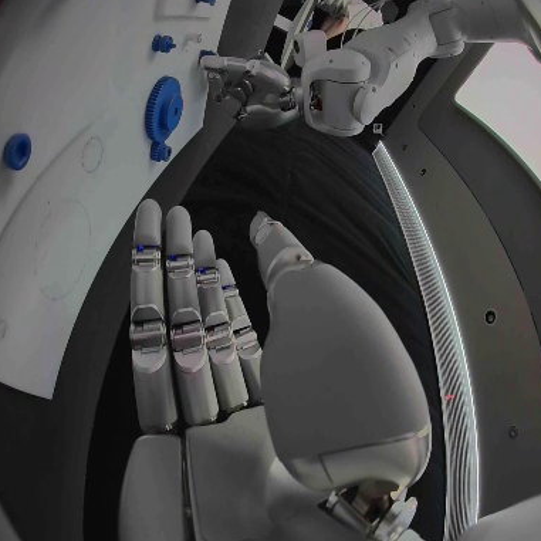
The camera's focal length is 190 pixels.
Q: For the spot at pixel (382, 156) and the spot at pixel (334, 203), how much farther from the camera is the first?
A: ~108.7 centimetres.
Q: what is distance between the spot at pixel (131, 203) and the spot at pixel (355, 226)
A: ~118.2 centimetres.
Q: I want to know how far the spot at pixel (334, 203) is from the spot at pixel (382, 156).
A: ~183.1 centimetres.
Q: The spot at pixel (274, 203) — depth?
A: ~84.6 centimetres.
